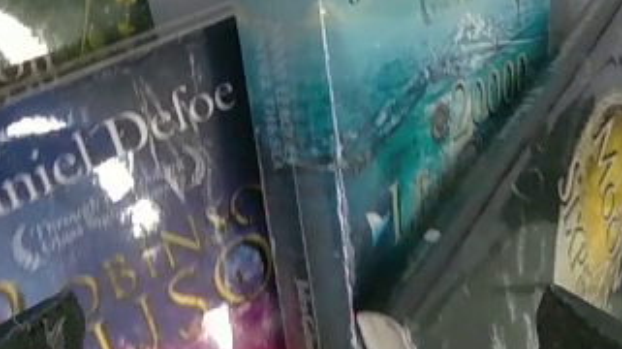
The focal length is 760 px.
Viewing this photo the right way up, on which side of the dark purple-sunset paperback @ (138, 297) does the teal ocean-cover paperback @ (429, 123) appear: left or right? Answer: right
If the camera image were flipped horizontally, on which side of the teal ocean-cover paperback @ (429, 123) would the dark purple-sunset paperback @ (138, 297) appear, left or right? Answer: right
